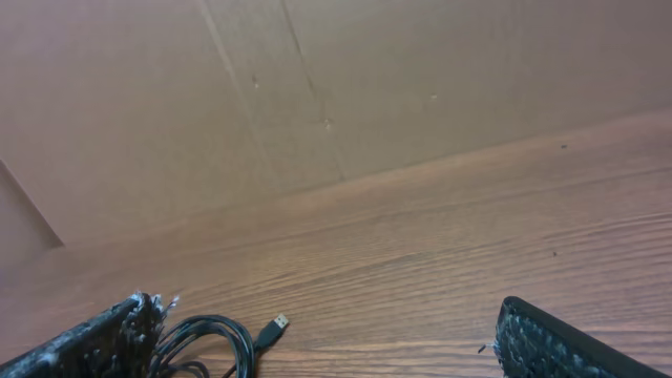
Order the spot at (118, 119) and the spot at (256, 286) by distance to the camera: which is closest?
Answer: the spot at (256, 286)
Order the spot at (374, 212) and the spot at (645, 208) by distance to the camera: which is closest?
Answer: the spot at (645, 208)
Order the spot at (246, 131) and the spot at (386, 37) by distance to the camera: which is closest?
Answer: the spot at (386, 37)
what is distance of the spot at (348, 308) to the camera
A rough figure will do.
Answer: approximately 36cm
